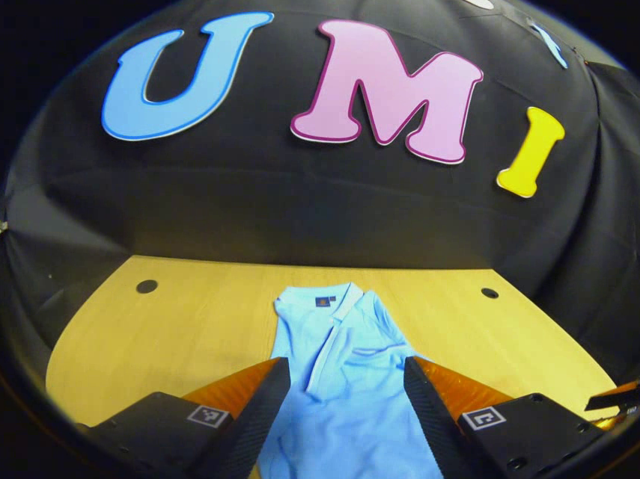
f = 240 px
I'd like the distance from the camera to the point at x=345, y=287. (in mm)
The point at x=345, y=287 has a depth from the camera of 481 mm.

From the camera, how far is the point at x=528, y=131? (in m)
From the viewpoint of this photo, the point at x=528, y=131 is 0.361 m away.

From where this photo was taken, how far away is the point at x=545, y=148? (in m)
The distance between the lens and the point at x=545, y=148 is 0.378 m.

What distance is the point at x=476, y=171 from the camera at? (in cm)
Looking through the camera, the point at x=476, y=171 is about 42.9 cm away.

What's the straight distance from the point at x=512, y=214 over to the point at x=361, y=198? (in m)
Measured in 3D, the distance from the point at x=512, y=214 to the point at x=361, y=198 is 0.433 m.

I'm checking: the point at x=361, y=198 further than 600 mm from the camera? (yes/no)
No.

